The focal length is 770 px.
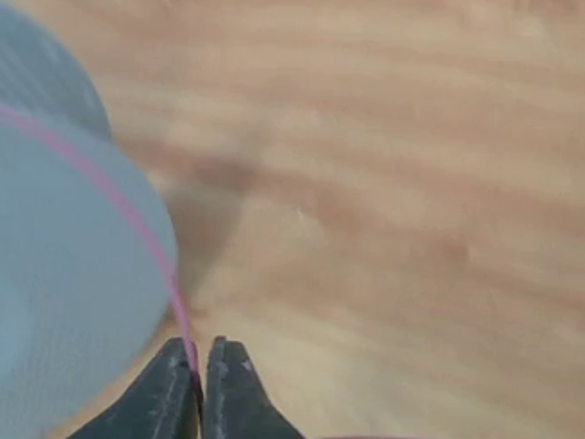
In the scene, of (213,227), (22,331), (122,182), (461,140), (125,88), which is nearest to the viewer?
(122,182)

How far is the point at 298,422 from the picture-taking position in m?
0.276

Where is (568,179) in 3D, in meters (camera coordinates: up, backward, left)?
(0.013, -0.267, -0.092)

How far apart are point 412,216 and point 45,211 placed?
0.437 ft

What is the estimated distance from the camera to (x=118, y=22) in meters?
0.392

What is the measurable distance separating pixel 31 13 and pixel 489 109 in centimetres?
26.9

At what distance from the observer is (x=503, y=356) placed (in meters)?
0.255

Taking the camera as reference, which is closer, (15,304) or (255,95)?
(15,304)

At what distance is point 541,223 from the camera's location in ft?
0.872

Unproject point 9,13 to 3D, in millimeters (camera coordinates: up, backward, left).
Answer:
(66, -243, 91)

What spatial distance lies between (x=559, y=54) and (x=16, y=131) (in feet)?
0.627

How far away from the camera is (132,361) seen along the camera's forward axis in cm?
31.4

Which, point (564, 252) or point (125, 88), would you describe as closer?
point (564, 252)

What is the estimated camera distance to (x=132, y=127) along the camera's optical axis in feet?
1.189

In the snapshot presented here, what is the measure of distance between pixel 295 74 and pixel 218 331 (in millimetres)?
114

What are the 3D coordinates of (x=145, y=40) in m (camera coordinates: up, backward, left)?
(0.088, -0.379, 0.074)

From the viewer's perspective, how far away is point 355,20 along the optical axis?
32.8 centimetres

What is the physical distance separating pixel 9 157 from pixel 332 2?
0.180 m

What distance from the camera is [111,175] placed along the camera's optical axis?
0.750 ft

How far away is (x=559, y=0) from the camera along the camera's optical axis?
292 mm

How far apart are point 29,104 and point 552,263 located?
0.186 metres

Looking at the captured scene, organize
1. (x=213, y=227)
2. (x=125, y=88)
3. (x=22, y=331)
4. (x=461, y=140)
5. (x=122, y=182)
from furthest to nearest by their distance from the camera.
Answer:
(x=125, y=88), (x=213, y=227), (x=461, y=140), (x=22, y=331), (x=122, y=182)

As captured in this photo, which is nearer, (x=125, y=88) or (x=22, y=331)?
(x=22, y=331)
